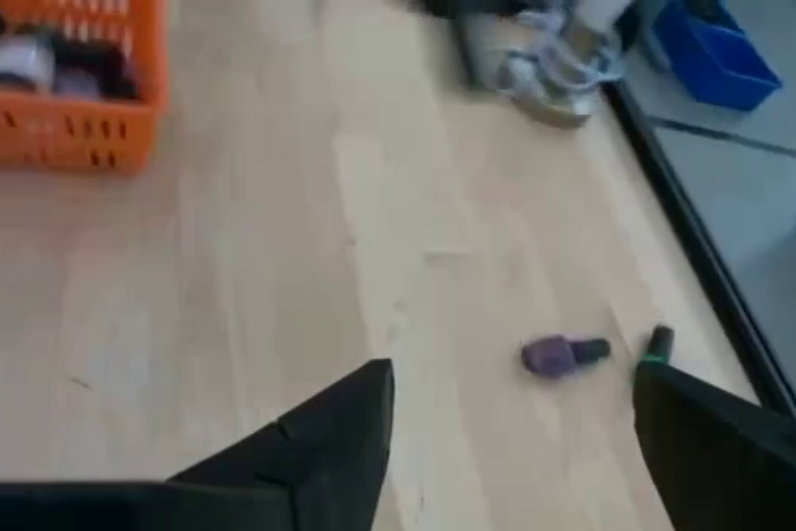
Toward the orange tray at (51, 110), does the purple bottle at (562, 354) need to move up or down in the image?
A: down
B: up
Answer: B
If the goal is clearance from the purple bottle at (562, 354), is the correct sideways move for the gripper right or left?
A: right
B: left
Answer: B
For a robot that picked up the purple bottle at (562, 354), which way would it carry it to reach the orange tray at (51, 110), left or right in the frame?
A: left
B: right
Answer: A
